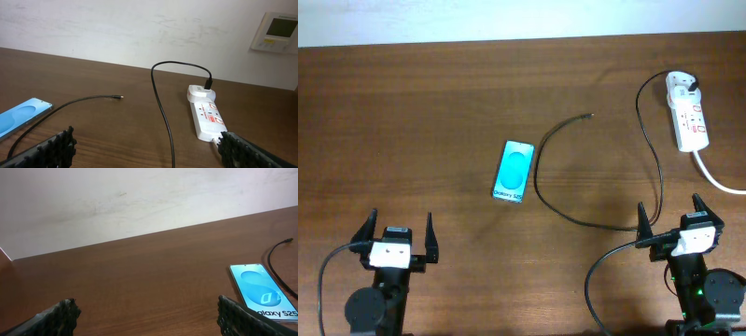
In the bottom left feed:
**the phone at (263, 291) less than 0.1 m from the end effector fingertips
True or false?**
False

